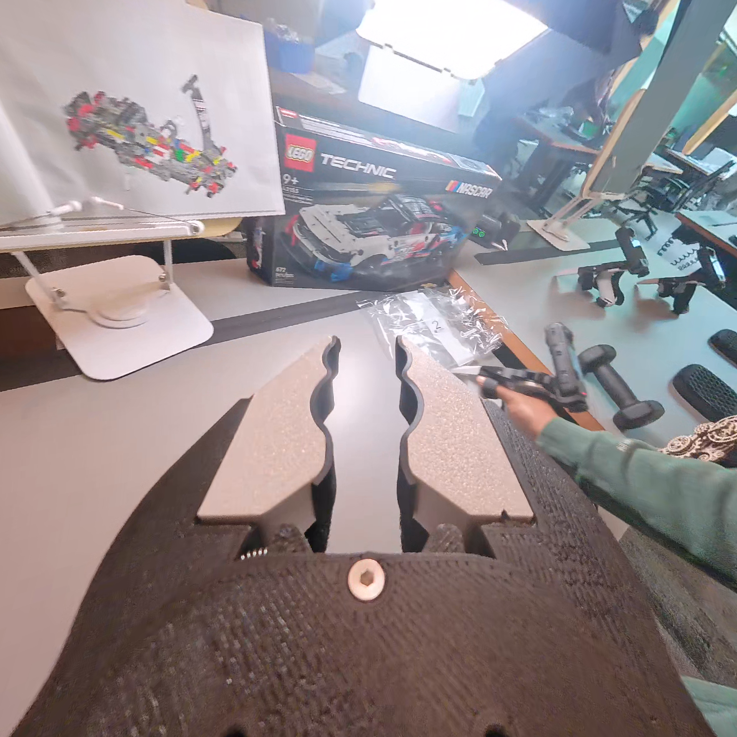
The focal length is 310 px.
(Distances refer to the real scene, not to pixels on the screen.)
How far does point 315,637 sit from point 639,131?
4.116ft

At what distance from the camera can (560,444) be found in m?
0.386

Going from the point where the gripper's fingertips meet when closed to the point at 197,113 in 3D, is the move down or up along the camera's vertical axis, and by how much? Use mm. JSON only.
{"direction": "up", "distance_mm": 269}

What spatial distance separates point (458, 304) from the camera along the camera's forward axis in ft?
2.191

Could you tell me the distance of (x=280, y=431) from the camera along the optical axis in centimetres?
8.3

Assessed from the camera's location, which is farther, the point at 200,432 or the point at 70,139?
the point at 200,432

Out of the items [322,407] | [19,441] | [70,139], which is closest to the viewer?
[322,407]

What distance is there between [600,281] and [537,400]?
59.2 centimetres

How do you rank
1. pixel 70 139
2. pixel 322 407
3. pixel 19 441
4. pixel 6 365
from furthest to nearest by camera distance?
1. pixel 6 365
2. pixel 19 441
3. pixel 70 139
4. pixel 322 407

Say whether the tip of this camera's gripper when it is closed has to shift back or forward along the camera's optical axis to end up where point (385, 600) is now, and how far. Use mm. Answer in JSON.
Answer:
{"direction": "back", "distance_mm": 105}

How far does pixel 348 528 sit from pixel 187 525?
36.2cm

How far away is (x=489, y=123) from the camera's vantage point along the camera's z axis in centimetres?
53.1

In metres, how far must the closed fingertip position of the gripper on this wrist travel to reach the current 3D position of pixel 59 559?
0.379

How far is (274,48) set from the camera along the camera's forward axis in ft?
1.267

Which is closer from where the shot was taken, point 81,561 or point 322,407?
point 322,407

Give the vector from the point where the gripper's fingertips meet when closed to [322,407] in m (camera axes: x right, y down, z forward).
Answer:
(-0.015, 0.027, -0.052)

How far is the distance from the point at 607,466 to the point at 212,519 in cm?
41.2

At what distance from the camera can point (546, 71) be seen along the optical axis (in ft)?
1.340

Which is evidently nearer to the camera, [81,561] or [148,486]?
[81,561]

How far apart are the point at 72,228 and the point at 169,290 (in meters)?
0.199

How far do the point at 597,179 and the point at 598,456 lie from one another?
86.9cm

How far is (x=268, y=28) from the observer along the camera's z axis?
1.214 feet

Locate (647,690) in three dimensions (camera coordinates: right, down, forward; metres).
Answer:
(0.038, 0.044, 0.042)

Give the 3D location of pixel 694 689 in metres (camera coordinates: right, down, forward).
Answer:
(0.315, 0.311, 0.299)

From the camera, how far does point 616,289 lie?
80.0 centimetres

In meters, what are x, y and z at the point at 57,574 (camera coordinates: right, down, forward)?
(-0.288, 0.191, 0.287)

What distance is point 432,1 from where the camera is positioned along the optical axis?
0.378 m
